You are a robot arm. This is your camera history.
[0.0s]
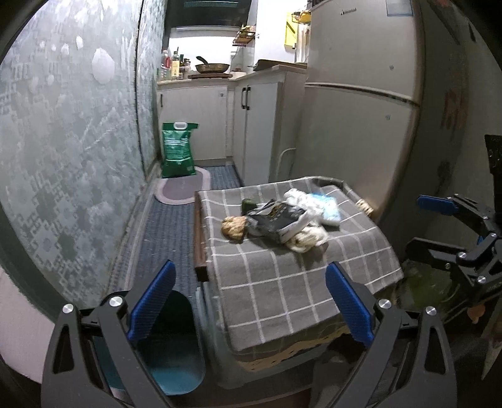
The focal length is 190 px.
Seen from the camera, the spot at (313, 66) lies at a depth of 0.437 metres.
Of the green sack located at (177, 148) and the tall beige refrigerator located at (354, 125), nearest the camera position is the tall beige refrigerator.
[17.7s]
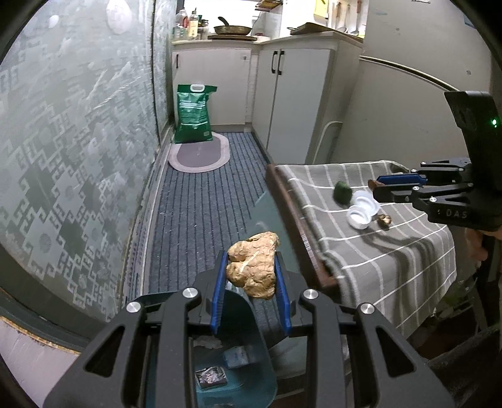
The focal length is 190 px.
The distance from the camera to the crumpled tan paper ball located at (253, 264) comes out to 0.108 metres.
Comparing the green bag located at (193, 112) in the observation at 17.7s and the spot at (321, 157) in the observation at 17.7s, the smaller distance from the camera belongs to the spot at (321, 157) in the observation at 17.7s.
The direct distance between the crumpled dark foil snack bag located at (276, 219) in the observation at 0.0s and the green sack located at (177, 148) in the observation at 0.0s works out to 1.271 metres.
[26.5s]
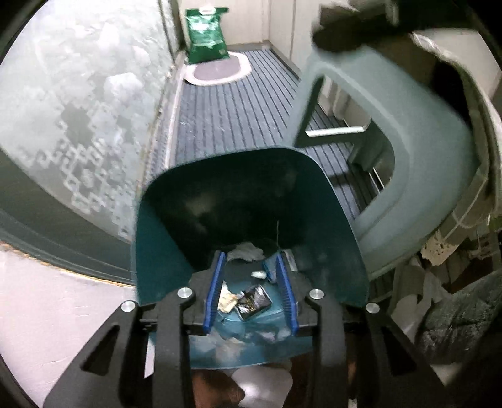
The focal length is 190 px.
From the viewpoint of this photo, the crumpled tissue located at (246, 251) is 0.434 metres away.
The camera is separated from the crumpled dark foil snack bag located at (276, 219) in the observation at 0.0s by 0.235 metres.
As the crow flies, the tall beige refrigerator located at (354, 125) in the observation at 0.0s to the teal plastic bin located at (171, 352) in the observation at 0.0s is 0.764 metres.
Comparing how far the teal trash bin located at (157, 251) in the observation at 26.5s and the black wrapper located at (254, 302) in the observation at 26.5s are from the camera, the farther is the black wrapper.
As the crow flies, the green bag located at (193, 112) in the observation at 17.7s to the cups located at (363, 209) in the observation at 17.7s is 1.220 metres.
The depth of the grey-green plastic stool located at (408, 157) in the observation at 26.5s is 0.108 metres.
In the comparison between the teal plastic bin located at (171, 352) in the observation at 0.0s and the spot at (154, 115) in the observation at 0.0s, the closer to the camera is the teal plastic bin located at (171, 352) in the observation at 0.0s.
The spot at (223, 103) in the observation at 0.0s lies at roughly 1.278 metres from the camera.
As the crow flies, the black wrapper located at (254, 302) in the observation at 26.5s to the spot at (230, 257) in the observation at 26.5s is 0.116 metres.
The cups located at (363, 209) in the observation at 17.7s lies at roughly 0.214 metres from the camera.
